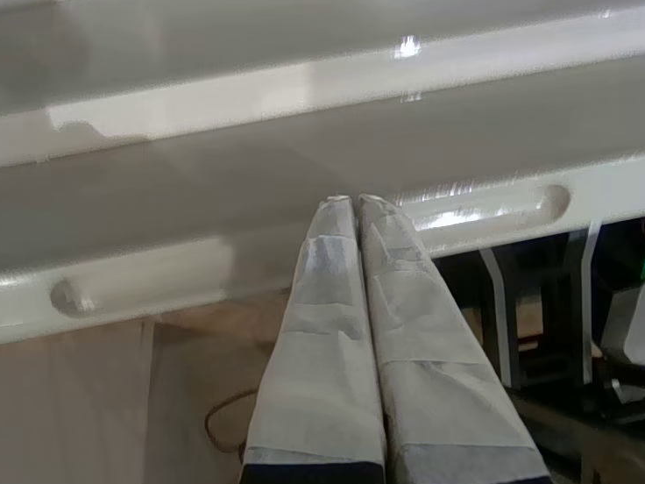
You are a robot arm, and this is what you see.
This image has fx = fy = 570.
I'd like to know which is nearer the camera: point (192, 454) or point (613, 240).
(a) point (613, 240) (b) point (192, 454)
Answer: a
Find the distance between point (544, 334) and the camera.
(a) 354 mm (b) 169 mm (c) 81 mm (d) 740 mm
Answer: d
So how far away from us is point (88, 352) in this picture?
(a) 846 mm (b) 396 mm (c) 185 mm (d) 87 mm
Answer: a
In the actual world, point (577, 287) is how far from point (508, 365)?
(a) 63 mm (b) 124 mm
Answer: b
How far is point (544, 334) away from point (192, 454)?
(a) 352 mm (b) 954 mm (c) 579 mm
Answer: c
Depth reading at point (577, 287)?
(a) 394 mm (b) 227 mm (c) 684 mm
Answer: c
